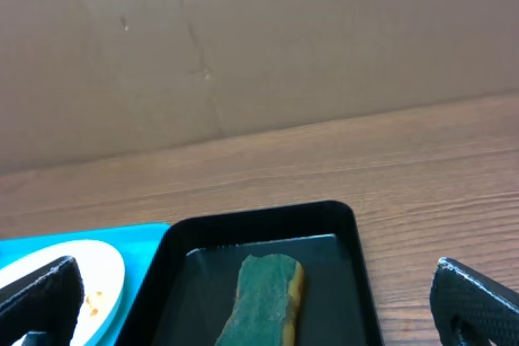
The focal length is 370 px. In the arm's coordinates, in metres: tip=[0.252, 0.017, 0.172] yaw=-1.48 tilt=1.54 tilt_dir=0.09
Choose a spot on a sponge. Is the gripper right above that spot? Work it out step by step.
Sponge: pixel (261, 320)
Spot straight below the gripper: below the image
Offset right in the image: about -0.029 m
Offset up in the image: about 0.110 m
Image right, in the arm's axes = (cos(yaw), sin(yaw)) = (cos(-1.48), sin(-1.48)) = (0.091, -0.996)
Image up, in the arm's axes = (-sin(yaw), cos(yaw)) = (0.996, 0.091)
Move = offset right * image right + offset up * image up = -0.029 * (0.091, -0.996) + 0.110 * (0.996, 0.091) = (0.107, 0.039) m
Target = tip + move = (0.252, 0.017) + (0.107, 0.039) = (0.359, 0.056) m
Distance to move = sqrt(0.107^2 + 0.039^2) = 0.114 m
Lined up (within 0.02 m)? 0.114 >= 0.02, so no
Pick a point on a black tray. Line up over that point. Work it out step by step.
Black tray: pixel (181, 308)
Spot straight below the gripper: below the image
Offset right in the image: about -0.105 m
Offset up in the image: about 0.154 m
Image right, in the arm's axes = (cos(yaw), sin(yaw)) = (cos(-1.48), sin(-1.48)) = (0.091, -0.996)
Image up, in the arm's axes = (-sin(yaw), cos(yaw)) = (0.996, 0.091)
Move = offset right * image right + offset up * image up = -0.105 * (0.091, -0.996) + 0.154 * (0.996, 0.091) = (0.144, 0.119) m
Target = tip + move = (0.252, 0.017) + (0.144, 0.119) = (0.396, 0.136) m
Distance to move = sqrt(0.144^2 + 0.119^2) = 0.187 m
Lined up already (within 0.02 m)? 0.187 >= 0.02, so no
